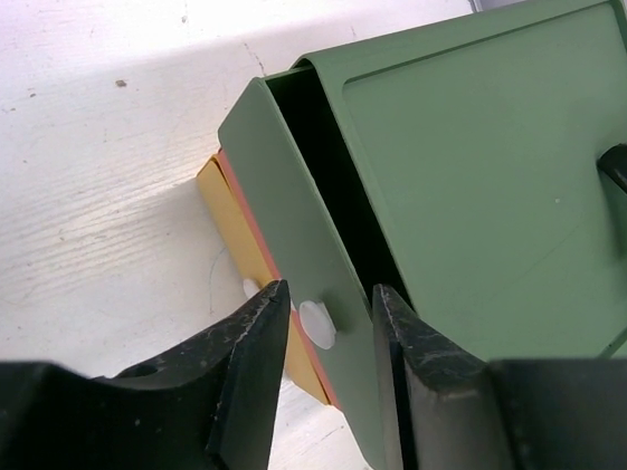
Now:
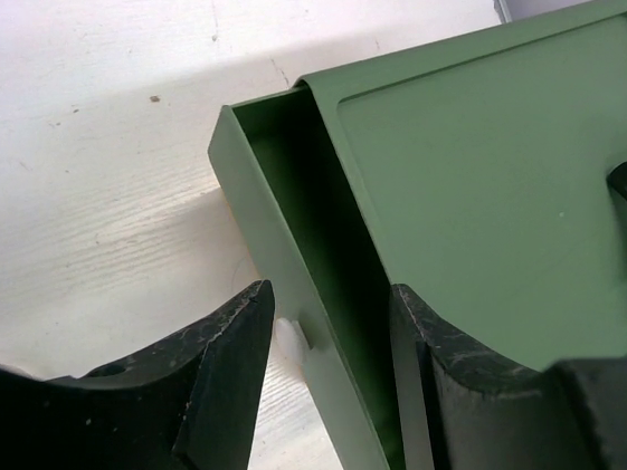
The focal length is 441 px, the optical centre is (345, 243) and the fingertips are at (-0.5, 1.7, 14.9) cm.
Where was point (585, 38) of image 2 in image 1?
[574, 24]
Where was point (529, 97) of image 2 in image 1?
[525, 83]
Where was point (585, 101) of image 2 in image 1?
[575, 87]
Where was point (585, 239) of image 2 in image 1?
[581, 226]
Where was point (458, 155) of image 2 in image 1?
[461, 141]
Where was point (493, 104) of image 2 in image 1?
[492, 89]
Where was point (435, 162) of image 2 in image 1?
[439, 148]
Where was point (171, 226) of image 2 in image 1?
[143, 219]
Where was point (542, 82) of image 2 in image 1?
[537, 67]
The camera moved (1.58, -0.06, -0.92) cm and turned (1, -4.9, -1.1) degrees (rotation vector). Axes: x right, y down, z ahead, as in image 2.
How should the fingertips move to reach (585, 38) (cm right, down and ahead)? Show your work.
In image 1: (574, 24)
Lens distortion: small
Corrected for the turn = (574, 24) rotated by (-1, 4.9, 1.1) degrees = (626, 28)
Disparity in x = 626 - 585 = 41 px
Pixels from centre = 626 - 345 = 281 px
Depth = (focal length * move right - pixels from centre * move ahead) / disparity = (441 * 1.58 - 281 * (-0.92)) / 41 = (696.78 - (-258.52)) / 41 = 955.3 / 41 = 23.3 cm
Right of the camera ~ 12.8 cm
Down from the camera ~ -11.0 cm
Offset = (right, down, depth) - fingertips = (12.8, -11.0, 23.3) - (-0.5, 1.7, 14.9) = (13.3, -12.7, 8.4) cm
Between the fingers? no
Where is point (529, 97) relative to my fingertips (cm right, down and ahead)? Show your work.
In image 1: (525, 83)
Lens distortion: small
Corrected for the turn = (525, 83) rotated by (-1, 4.9, 1.1) degrees = (573, 89)
Disparity in x = 573 - 529 = 44 px
Pixels from centre = 573 - 345 = 228 px
Depth = (focal length * move right - pixels from centre * move ahead) / disparity = (441 * 1.58 - 228 * (-0.92)) / 44 = (696.78 - (-209.76)) / 44 = 906.54 / 44 = 20.6 cm
Right of the camera = (x - centre x) * depth / focal length = (529 - 345) * 20.6 / 441 = 8.6 cm
Down from the camera = (y - centre y) * depth / focal length = (97 - 243) * 20.6 / 441 = -6.8 cm
Offset = (right, down, depth) - fingertips = (8.6, -6.8, 20.6) - (-0.5, 1.7, 14.9) = (9.1, -8.5, 5.7) cm
Between the fingers? no
